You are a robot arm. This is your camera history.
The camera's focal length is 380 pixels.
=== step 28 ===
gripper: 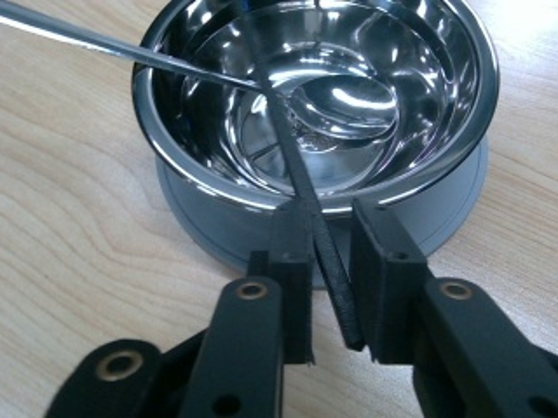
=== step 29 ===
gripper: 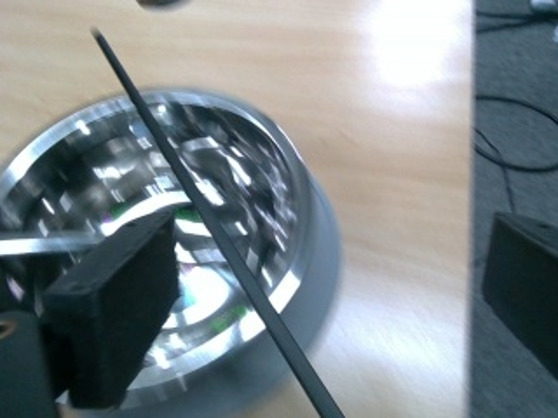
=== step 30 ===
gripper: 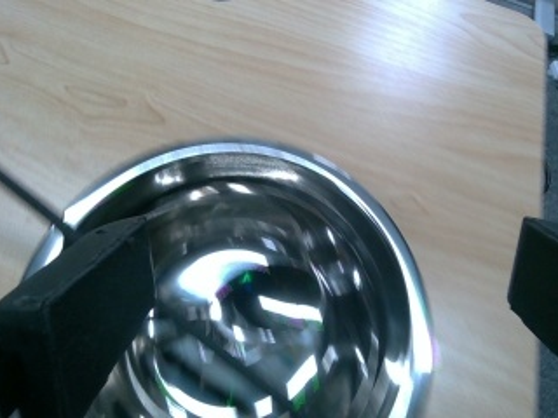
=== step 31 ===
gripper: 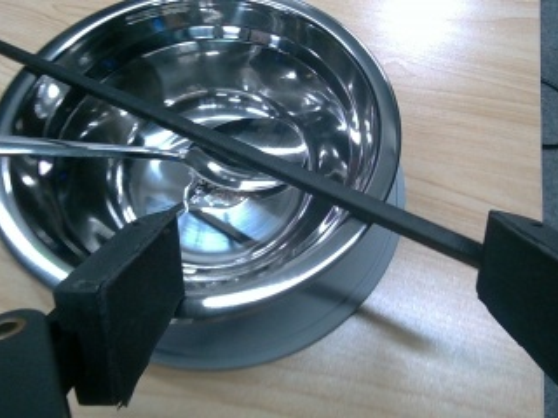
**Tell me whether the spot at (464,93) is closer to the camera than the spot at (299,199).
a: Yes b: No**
b

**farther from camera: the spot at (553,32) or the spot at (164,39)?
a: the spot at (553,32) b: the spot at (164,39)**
a

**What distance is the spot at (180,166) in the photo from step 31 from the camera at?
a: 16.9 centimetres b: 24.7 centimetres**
a

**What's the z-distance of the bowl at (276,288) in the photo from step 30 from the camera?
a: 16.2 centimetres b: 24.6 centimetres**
a

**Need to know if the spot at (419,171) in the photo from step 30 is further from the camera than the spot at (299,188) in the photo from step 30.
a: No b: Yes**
b

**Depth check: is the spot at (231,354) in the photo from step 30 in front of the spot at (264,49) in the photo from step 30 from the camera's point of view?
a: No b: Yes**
b

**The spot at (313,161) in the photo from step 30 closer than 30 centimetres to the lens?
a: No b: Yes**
b

